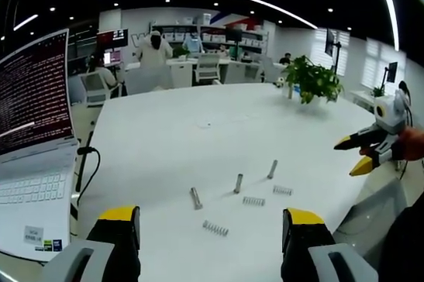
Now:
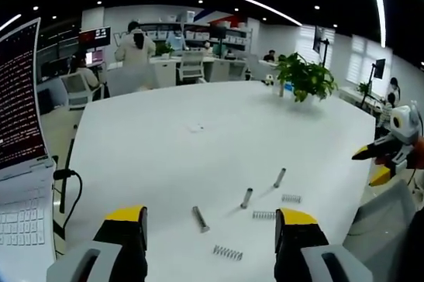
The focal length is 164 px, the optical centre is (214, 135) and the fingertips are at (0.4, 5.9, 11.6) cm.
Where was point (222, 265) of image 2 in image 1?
[209, 239]
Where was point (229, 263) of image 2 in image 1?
[215, 238]
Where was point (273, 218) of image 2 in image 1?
[261, 205]
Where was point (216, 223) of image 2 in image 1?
[209, 203]
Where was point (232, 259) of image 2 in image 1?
[218, 235]
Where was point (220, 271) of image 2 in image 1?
[206, 244]
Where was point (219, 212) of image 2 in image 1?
[214, 195]
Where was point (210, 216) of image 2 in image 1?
[205, 197]
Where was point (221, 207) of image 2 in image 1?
[216, 190]
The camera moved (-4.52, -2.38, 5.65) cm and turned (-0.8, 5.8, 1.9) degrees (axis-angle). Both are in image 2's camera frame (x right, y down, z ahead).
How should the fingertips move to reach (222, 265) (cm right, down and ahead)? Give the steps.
Match in image 1: (209, 239)
Lens distortion: too large to triangulate
Depth ≈ 21.7 cm
Right of the camera ≈ 1.3 cm
Down from the camera ≈ 22.3 cm
Offset = (right, down, depth) - fingertips = (1.3, 22.3, 21.7) - (0.4, 5.9, 11.6) = (0.9, 16.4, 10.1) cm
Would the fingertips close on that exact spot? no
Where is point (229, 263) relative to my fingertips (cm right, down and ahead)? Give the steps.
Match in image 1: (215, 238)
Lens distortion: too large to triangulate
Depth ≈ 22.0 cm
Right of the camera ≈ 2.5 cm
Down from the camera ≈ 22.2 cm
Offset = (right, down, depth) - fingertips = (2.5, 22.2, 22.0) - (0.4, 5.9, 11.6) = (2.1, 16.3, 10.4) cm
Would the fingertips close on that exact spot? no
